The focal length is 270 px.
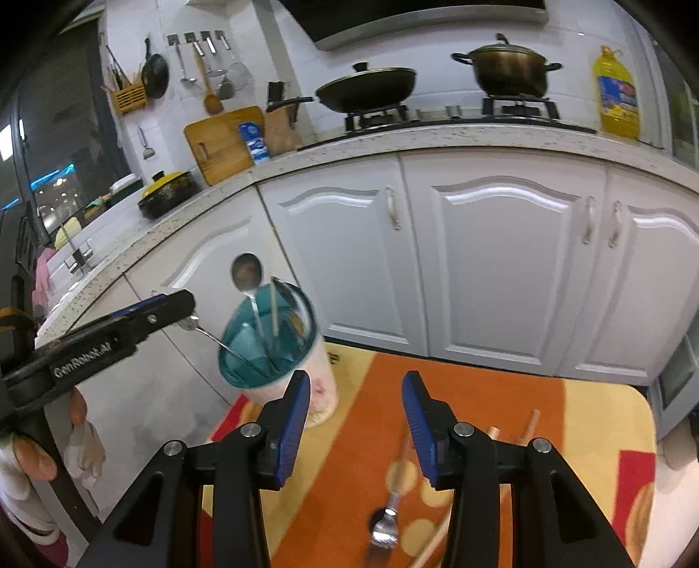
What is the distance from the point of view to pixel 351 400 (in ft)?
1.073

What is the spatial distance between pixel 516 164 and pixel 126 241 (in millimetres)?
1256

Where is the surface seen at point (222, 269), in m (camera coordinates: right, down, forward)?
(-0.358, -0.111, 0.676)

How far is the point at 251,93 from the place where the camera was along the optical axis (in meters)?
0.869

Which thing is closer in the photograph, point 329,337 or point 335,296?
point 335,296

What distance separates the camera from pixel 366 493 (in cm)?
23.0

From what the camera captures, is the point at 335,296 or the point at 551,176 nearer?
the point at 551,176

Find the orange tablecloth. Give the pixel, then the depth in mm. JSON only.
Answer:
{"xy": [362, 437], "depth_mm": 284}

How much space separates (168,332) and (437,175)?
2.345 ft

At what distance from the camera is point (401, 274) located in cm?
71.7

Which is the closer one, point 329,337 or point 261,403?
point 261,403

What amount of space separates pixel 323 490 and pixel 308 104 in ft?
4.536

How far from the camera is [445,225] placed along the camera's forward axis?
55.7cm

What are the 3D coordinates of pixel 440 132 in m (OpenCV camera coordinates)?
(0.164, -0.330, 0.401)

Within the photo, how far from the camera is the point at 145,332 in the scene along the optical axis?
0.121 metres

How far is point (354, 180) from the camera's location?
22.87 inches

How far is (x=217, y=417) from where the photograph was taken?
0.700 m

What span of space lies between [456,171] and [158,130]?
1.209 m
